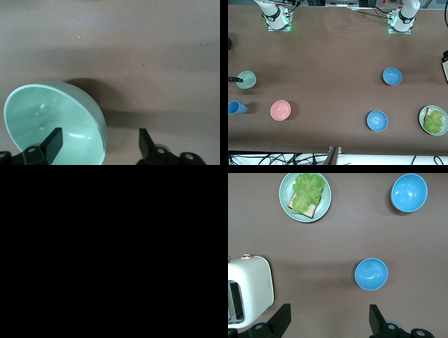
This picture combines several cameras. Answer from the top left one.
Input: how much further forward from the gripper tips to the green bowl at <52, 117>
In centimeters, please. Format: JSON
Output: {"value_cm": 5.1}
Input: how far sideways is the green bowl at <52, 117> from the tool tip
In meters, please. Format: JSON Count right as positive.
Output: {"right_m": -0.084}
